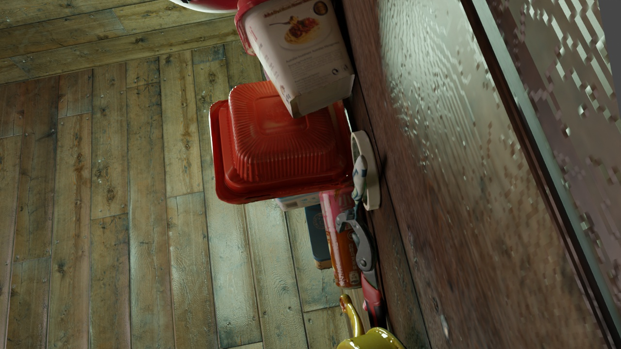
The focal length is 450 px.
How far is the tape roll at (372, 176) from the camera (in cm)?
48.2
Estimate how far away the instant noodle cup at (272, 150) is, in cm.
56.7
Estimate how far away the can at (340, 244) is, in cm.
63.7
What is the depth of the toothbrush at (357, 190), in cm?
46.8
